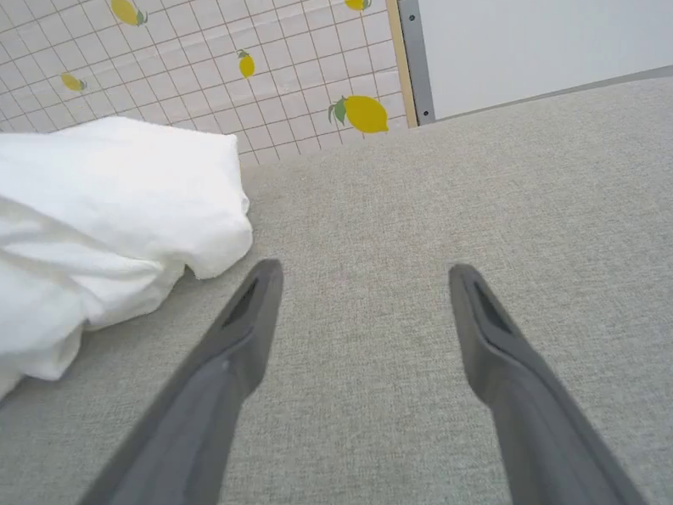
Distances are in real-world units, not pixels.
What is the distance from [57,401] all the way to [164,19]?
0.767m

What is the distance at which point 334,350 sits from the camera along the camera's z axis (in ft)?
0.619

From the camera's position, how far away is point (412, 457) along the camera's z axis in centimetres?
14.5

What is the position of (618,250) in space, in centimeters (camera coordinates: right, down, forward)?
(14.1, -0.1, 20.4)

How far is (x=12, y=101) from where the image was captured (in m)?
0.866

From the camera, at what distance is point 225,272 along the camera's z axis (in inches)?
10.11

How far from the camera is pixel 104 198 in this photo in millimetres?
216

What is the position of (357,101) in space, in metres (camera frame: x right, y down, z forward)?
(0.044, -0.309, 0.841)

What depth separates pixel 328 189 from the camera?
1.023 ft

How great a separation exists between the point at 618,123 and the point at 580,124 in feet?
0.085

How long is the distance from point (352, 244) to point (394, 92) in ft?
2.195

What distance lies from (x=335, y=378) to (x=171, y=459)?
11.9 centimetres

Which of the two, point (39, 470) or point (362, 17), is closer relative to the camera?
point (39, 470)

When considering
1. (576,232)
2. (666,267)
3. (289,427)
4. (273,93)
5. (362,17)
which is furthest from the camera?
(273,93)

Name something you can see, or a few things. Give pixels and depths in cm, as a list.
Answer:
- garment (19,246): 20.6 cm

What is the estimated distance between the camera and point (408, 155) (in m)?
0.329

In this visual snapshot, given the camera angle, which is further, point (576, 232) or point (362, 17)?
point (362, 17)

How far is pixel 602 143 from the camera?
282 millimetres
